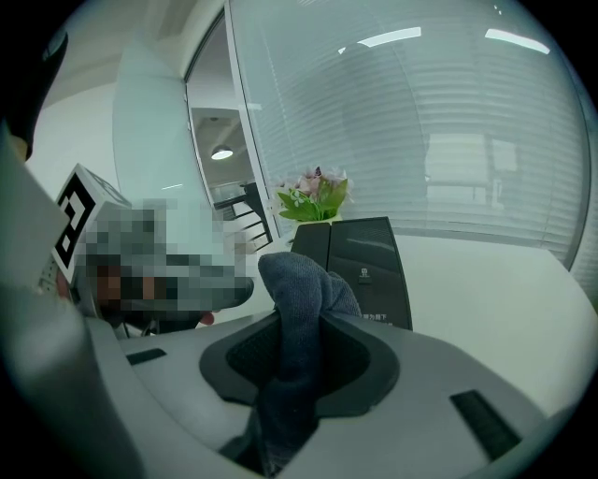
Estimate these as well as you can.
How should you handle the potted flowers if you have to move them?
Hold the pot gently and keep it upright
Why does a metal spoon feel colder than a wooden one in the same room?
Metal conducts heat away from your hand faster than wood does.
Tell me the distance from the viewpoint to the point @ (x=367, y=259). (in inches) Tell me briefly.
5.2 inches from the camera.
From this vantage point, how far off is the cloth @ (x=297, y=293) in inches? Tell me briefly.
Estimated at 3.8 inches.
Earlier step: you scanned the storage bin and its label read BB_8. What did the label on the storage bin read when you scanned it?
The label on the storage bin read BB_8.
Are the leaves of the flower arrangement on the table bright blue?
No, the leaves of the flower arrangement are green.
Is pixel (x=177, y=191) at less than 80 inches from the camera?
Yes.
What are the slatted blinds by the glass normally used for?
Blocking light and giving privacy
